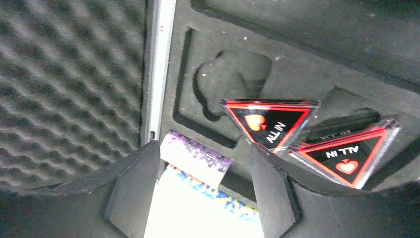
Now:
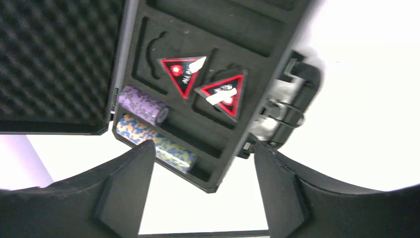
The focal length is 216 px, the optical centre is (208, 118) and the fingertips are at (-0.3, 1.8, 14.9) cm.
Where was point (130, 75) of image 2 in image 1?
[171, 117]
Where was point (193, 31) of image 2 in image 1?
[291, 57]
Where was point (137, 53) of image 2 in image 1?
[179, 84]
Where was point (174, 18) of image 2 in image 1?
[250, 33]
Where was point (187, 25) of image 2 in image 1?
[279, 46]
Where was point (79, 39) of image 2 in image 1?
[86, 76]
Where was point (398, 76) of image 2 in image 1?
out of view
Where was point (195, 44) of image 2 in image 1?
[294, 80]
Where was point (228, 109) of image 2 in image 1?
[343, 177]
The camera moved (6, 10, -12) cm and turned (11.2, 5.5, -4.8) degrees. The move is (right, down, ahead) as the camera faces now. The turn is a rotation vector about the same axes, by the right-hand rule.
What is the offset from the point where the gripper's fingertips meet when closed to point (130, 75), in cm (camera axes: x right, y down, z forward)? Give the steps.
In image 1: (171, 117)
Lens distortion: small
With the camera's turn undone = (171, 117) rotated by (-11.2, -5.5, 4.8) degrees = (147, 156)
Shift in y = 156 - 75 = 81 px
Pixels from centre = 156 - 118 = 38 px
Depth = (focal length * move down - pixels from centre * move ahead) / shift = (216 * 10 - 38 * (-12)) / 81 = (2160 - (-456)) / 81 = 2616 / 81 = 32.3 cm
Right of the camera = (x - centre x) * depth / focal length = (130 - 208) * 32.3 / 216 = -11.7 cm
Down from the camera = (y - centre y) * depth / focal length = (75 - 118) * 32.3 / 216 = -6.4 cm
Offset = (right, down, depth) - fingertips = (-11.7, -6.4, 32.3) - (-0.3, 1.8, 14.9) = (-11.4, -8.2, 17.4) cm
Between the fingers? no
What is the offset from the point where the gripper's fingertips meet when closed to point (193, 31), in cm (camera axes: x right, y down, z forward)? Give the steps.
In image 1: (291, 57)
Lens distortion: small
With the camera's turn undone = (291, 57) rotated by (-11.2, -5.5, 4.8) degrees = (269, 108)
Shift in y = 108 - 31 = 77 px
Pixels from centre = 108 - 118 = -10 px
Depth = (focal length * move down - pixels from centre * move ahead) / shift = (216 * 10 - (-10) * (-12)) / 77 = (2160 - 120) / 77 = 2040 / 77 = 26.5 cm
Right of the camera = (x - centre x) * depth / focal length = (193 - 208) * 26.5 / 216 = -1.8 cm
Down from the camera = (y - centre y) * depth / focal length = (31 - 118) * 26.5 / 216 = -10.7 cm
Offset = (right, down, depth) - fingertips = (-1.8, -10.7, 26.5) - (-0.3, 1.8, 14.9) = (-1.5, -12.5, 11.6) cm
Between the fingers? no
